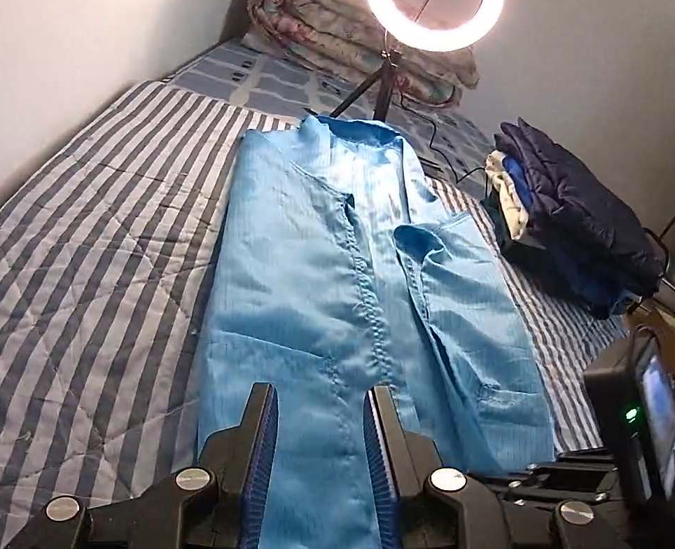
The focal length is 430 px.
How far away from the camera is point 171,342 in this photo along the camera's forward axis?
28.9 cm

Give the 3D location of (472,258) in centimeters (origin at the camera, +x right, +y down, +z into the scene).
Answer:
(17.7, -2.1, 54.6)

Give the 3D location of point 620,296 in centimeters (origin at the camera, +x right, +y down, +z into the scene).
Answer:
(48.0, 3.4, 62.2)

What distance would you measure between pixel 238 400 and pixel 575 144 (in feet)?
7.376

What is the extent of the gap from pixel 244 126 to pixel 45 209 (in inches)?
14.54

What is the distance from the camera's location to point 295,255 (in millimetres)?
414

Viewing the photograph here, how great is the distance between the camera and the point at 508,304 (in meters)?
0.497

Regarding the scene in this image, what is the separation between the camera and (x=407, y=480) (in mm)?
76

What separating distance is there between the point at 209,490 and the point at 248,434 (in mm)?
22

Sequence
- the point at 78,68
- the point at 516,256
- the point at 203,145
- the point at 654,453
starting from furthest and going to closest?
the point at 516,256, the point at 203,145, the point at 78,68, the point at 654,453

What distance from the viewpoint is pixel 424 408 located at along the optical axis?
1.119ft

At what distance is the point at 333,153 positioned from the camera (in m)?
0.648

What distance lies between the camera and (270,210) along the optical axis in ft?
1.478

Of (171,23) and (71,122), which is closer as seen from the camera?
(71,122)

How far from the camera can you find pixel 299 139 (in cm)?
65.5

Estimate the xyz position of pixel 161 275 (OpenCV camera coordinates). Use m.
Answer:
(-0.142, 0.000, 0.331)

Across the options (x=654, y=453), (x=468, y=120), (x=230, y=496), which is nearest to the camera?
(x=230, y=496)

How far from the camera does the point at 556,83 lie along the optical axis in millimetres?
1739

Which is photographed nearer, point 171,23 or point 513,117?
point 171,23

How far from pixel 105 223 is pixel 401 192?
1.400ft

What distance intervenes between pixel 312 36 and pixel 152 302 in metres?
1.143

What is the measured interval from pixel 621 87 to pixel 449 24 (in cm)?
167.6

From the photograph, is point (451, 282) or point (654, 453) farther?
point (451, 282)
